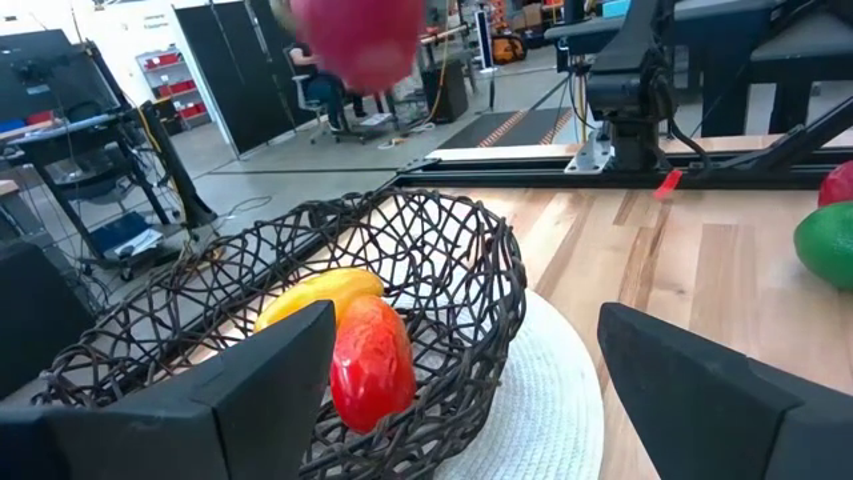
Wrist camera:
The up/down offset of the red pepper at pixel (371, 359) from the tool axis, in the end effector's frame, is 4 inches down.
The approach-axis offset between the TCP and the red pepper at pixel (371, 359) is 5 inches.
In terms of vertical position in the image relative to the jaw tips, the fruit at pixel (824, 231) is further up.
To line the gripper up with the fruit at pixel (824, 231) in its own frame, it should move 11 inches to the right and 2 inches down.
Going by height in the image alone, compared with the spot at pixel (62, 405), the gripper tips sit higher.
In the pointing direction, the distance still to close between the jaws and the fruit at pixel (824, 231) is 8 inches.
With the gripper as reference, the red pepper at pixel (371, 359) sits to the left.
